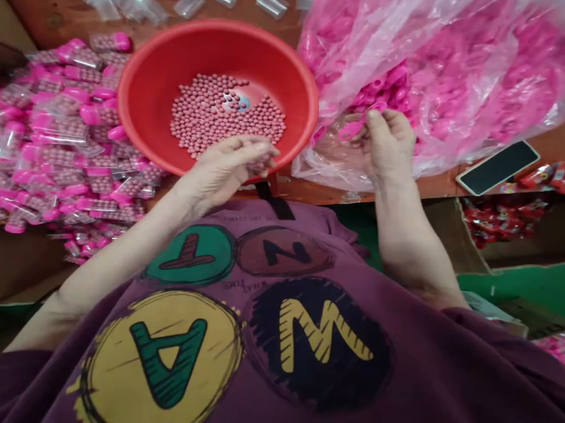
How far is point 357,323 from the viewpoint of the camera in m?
0.18

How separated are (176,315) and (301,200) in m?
0.46

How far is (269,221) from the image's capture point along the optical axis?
11.62 inches

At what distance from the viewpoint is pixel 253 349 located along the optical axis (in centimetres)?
14.1

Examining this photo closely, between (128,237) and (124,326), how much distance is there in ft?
0.52

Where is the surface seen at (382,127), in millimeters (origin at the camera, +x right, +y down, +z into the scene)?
(128, -143, 332)

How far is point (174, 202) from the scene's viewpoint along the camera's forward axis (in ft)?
0.92

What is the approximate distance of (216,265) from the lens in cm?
21.1

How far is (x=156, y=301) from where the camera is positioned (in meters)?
0.17

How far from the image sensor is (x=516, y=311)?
5.701 ft

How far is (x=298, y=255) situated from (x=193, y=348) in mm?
128

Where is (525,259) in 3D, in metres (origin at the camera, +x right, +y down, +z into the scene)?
(0.993, 0.257, 1.115)

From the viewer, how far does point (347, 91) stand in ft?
1.40

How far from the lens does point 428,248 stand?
340 millimetres

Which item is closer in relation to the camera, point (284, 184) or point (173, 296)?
point (173, 296)

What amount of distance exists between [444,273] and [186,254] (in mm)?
313

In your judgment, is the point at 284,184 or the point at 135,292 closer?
the point at 135,292

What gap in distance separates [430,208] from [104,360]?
0.82 meters

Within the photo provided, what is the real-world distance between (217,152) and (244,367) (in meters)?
0.27

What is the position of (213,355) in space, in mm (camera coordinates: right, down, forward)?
(-39, 105, 146)
